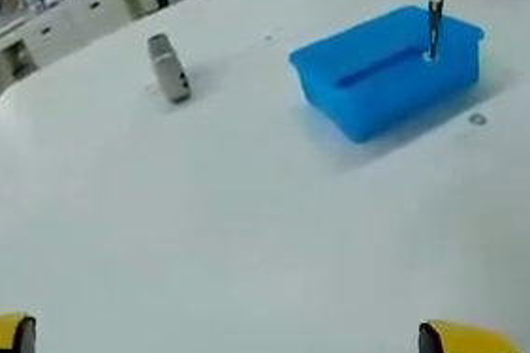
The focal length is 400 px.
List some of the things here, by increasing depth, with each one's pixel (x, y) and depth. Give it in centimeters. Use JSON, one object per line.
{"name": "blue plastic bin", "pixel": [373, 76], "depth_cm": 40.5}
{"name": "gray cylindrical object", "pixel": [170, 74], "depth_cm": 49.7}

